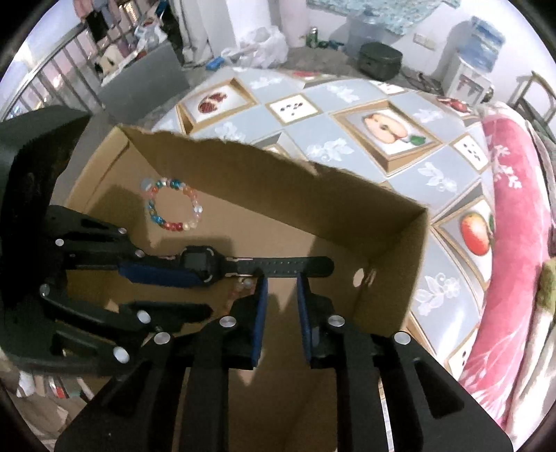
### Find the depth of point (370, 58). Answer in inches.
About 38.1 inches.

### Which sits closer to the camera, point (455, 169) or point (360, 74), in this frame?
Point (455, 169).

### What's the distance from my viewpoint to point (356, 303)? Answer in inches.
About 7.4 inches.

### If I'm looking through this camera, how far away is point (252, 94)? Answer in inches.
About 13.4 inches.

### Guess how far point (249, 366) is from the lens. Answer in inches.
About 2.6 inches.

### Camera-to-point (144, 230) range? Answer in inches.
About 9.5 inches.

